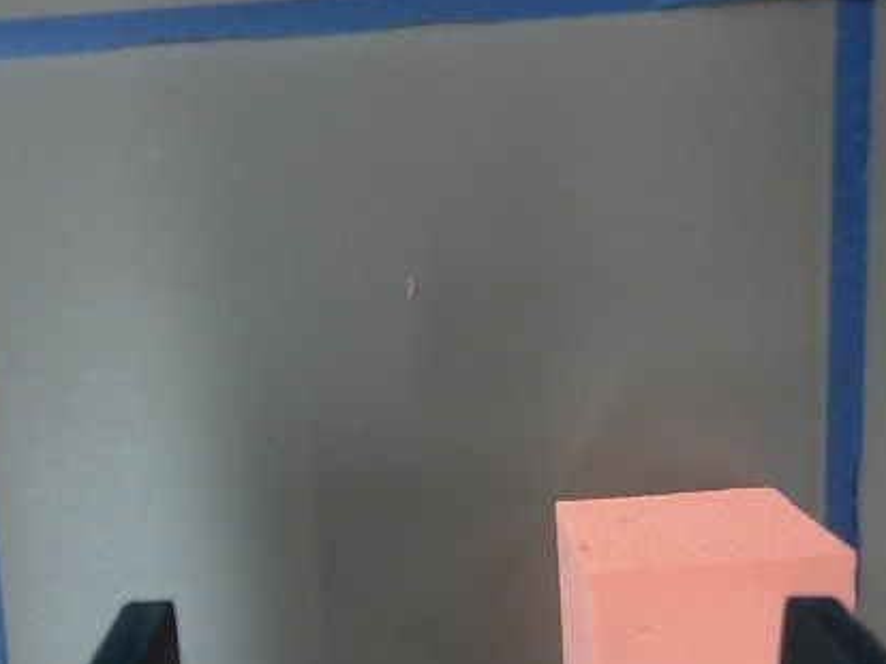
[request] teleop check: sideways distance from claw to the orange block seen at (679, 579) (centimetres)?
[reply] 4.7 cm to the right.
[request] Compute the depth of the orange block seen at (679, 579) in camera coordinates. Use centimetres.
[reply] 21.7 cm.
